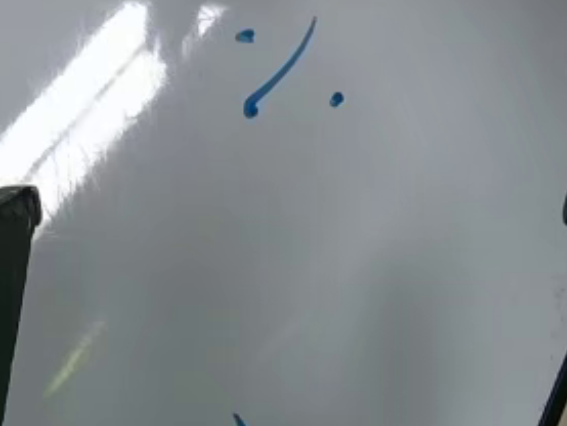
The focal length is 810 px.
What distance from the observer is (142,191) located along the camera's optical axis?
0.17m

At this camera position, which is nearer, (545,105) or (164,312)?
(164,312)

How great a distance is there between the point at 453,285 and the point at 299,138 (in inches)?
1.99

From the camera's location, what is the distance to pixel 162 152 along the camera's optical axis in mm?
173

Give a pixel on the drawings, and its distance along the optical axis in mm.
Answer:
(277,76), 191 mm

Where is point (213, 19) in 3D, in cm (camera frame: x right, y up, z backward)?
(-1.6, 4.6, -18.8)

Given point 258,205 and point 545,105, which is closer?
point 258,205

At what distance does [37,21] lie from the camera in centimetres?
16.8

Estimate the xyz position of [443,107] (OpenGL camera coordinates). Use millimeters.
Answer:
(41, 28, -211)

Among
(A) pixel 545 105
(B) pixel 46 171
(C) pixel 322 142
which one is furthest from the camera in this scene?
(A) pixel 545 105

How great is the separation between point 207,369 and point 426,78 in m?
0.10

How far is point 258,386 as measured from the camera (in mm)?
168

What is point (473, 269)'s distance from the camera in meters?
0.20

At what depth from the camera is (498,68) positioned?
0.22 meters

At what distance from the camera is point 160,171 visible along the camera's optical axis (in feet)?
0.56

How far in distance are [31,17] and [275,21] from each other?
0.06 meters

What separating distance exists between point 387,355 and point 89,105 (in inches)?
3.35

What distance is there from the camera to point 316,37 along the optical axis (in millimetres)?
199
